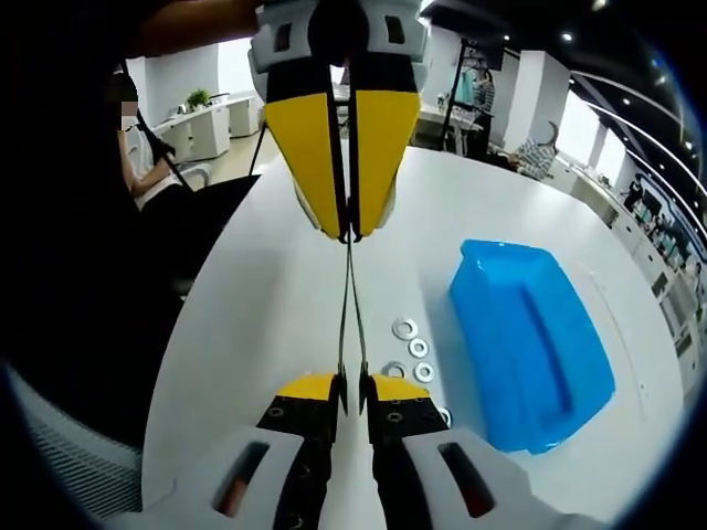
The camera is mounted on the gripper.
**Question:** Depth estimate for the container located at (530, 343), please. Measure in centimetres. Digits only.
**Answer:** 16

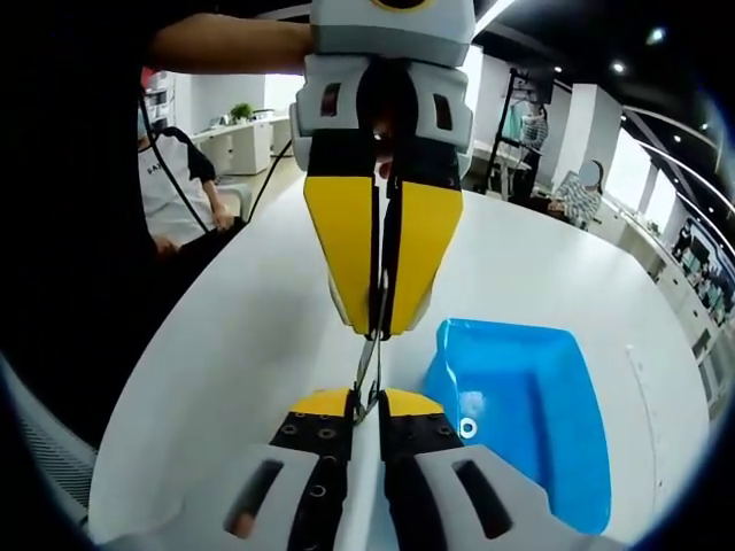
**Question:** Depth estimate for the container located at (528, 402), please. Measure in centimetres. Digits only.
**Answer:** 15

